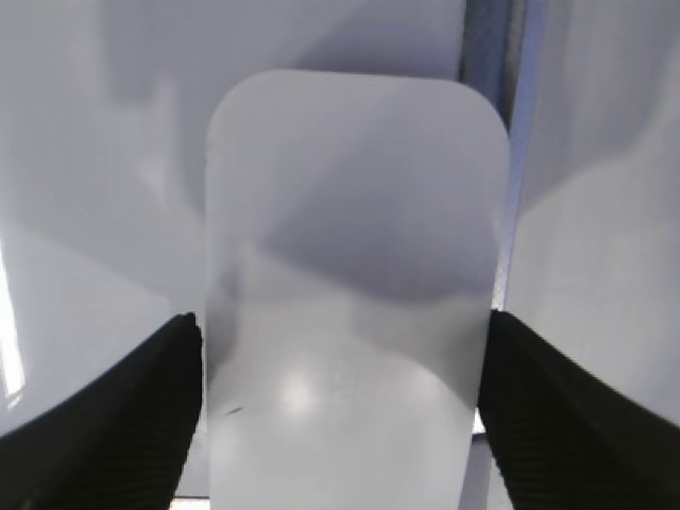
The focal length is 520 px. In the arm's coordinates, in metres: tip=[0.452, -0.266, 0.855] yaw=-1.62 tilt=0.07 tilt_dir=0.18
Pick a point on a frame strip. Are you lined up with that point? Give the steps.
Frame strip: pixel (494, 65)
Spot straight below the gripper: (337, 344)
Error right in the picture ≈ 0.037 m
Error up in the picture ≈ 0.060 m
Picture right, in the arm's axes = (cos(yaw), sin(yaw)) = (cos(-1.62), sin(-1.62)) = (-0.049, -0.999)
Picture up, in the arm's axes = (-sin(yaw), cos(yaw)) = (0.999, -0.049)
Move = error right * picture right + error up * picture up = 0.037 * (-0.049, -0.999) + 0.060 * (0.999, -0.049) = (0.058, -0.040) m
New position = tip + move = (0.452, -0.266) + (0.058, -0.040) = (0.510, -0.306) m
Length of the move = sqrt(0.058^2 + (-0.040)^2) = 0.070 m
Lined up (within 0.02 m)? 0.070 >= 0.02, so no
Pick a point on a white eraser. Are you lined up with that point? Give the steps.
White eraser: pixel (351, 265)
Spot straight below the gripper: (337, 344)
Error right in the picture ≈ 0.002 m
Error up in the picture ≈ 0.023 m
Picture right, in the arm's axes = (cos(yaw), sin(yaw)) = (cos(-1.62), sin(-1.62)) = (-0.049, -0.999)
Picture up, in the arm's axes = (-sin(yaw), cos(yaw)) = (0.999, -0.049)
Move = error right * picture right + error up * picture up = 0.002 * (-0.049, -0.999) + 0.023 * (0.999, -0.049) = (0.023, -0.003) m
New position = tip + move = (0.452, -0.266) + (0.023, -0.003) = (0.475, -0.269) m
Length of the move = sqrt(0.023^2 + (-0.003)^2) = 0.023 m
Lined up (within 0.02 m)? 0.023 >= 0.02, so no
